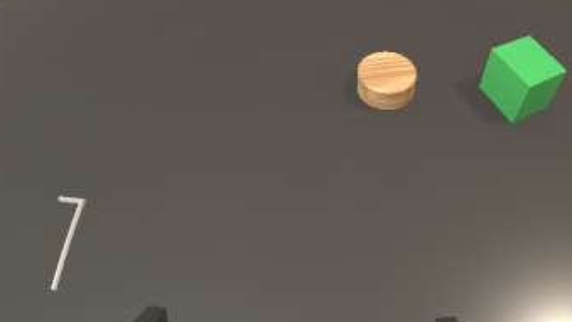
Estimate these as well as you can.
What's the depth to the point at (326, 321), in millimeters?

It's roughly 227 mm from the lens.

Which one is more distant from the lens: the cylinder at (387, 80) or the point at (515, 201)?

It would be the cylinder at (387, 80).

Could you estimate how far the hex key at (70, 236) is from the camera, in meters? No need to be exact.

I'd say 0.28 m.

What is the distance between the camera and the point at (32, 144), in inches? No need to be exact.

14 in or so.

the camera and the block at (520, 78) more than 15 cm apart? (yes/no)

yes

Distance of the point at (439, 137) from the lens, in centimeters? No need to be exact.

About 28 cm.

